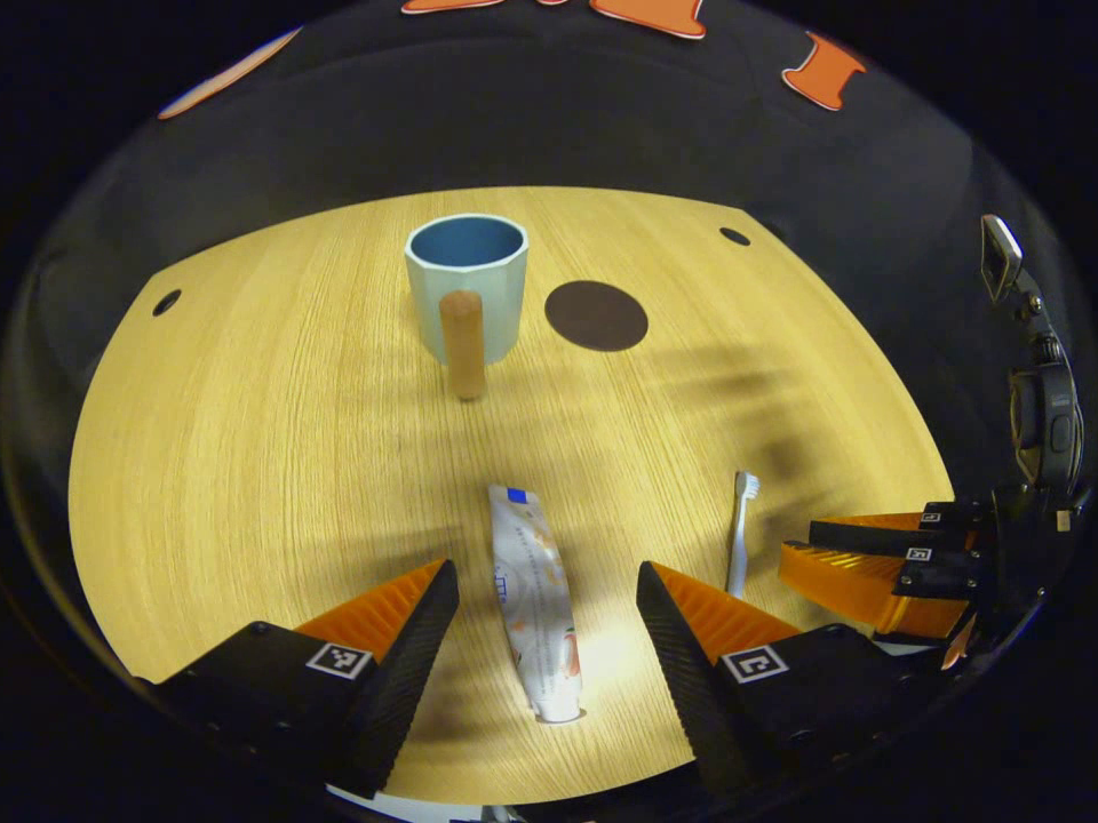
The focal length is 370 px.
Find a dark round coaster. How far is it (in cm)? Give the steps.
Location: (596, 316)
Edges: (545, 300), (646, 331)
Span in the image = sqrt((646 - 545)**2 + (331 - 300)**2) = 106 px
True span ~ 9.1 cm
Distance from the camera = focal length * true span / span in the image = 370 * 9.1 / 106 = 31.8 cm
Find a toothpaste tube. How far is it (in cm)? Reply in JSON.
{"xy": [532, 600], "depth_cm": 16.8}
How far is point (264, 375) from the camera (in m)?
0.236
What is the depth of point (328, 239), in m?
0.344
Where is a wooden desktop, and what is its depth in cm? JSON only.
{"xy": [269, 457], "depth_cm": 20.2}
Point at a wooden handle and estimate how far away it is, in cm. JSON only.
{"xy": [463, 343], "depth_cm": 18.0}
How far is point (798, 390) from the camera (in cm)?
28.9
